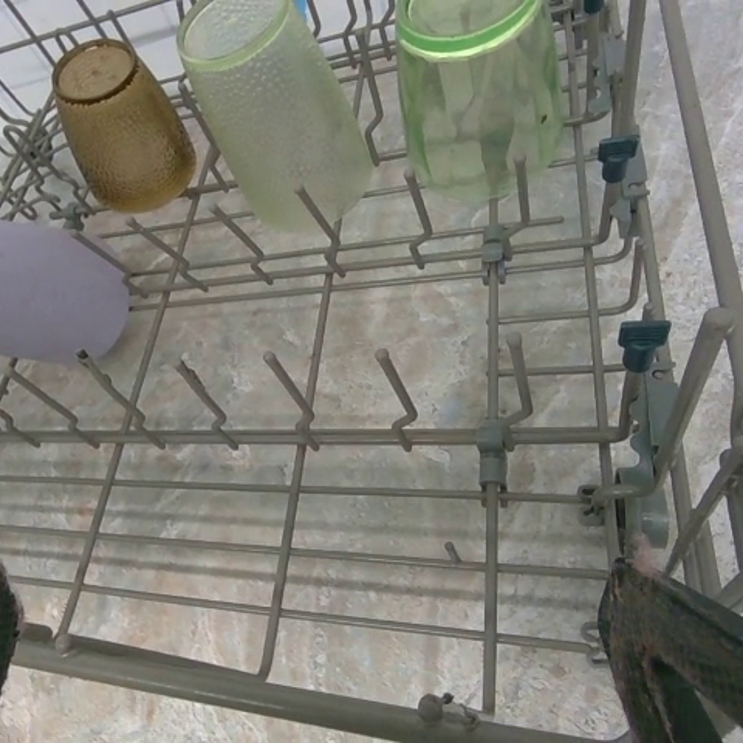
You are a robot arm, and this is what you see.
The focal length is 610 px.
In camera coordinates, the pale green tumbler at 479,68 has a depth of 25.7 cm.
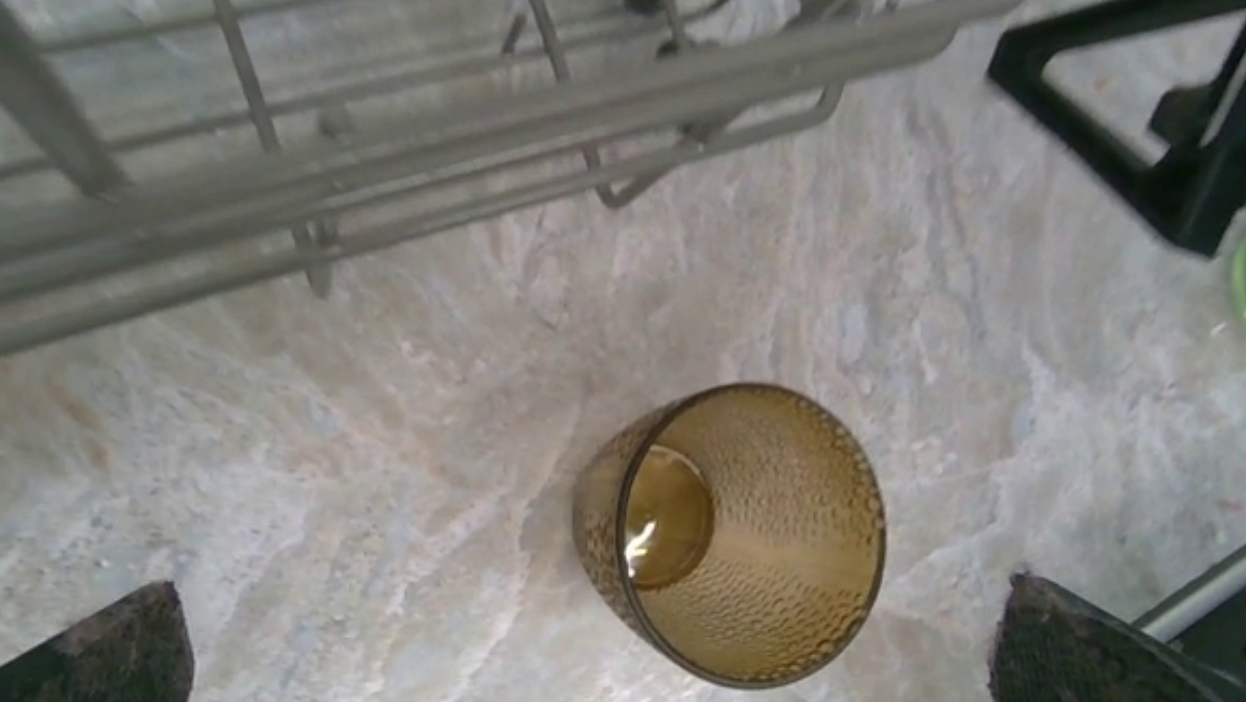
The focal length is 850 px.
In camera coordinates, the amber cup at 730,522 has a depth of 27.5 cm.
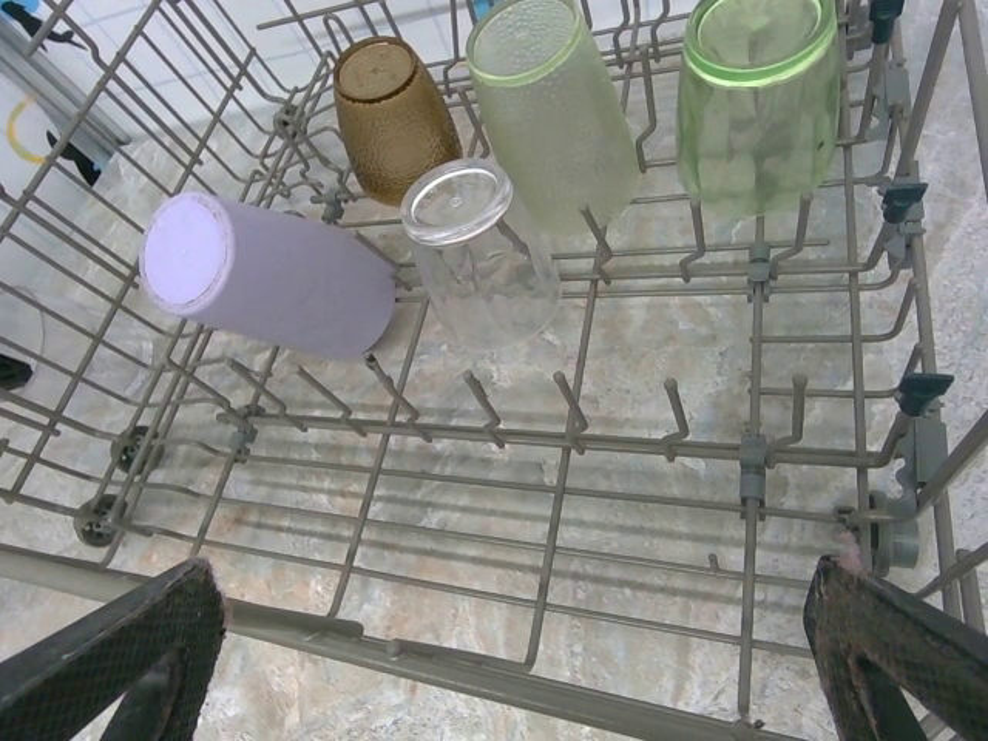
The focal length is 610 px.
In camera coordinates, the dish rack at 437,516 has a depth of 35.2 cm.
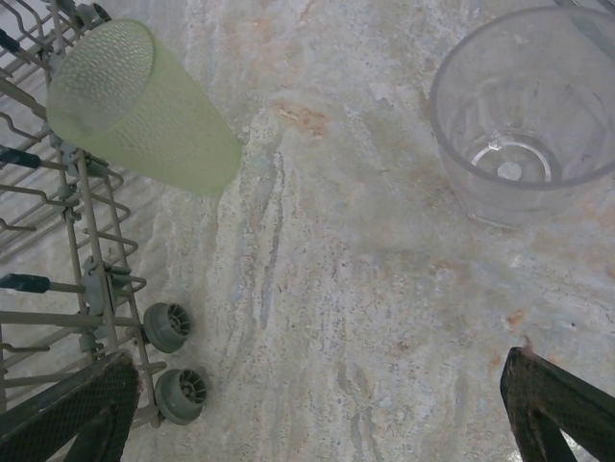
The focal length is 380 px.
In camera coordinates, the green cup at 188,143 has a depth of 23.7 cm.
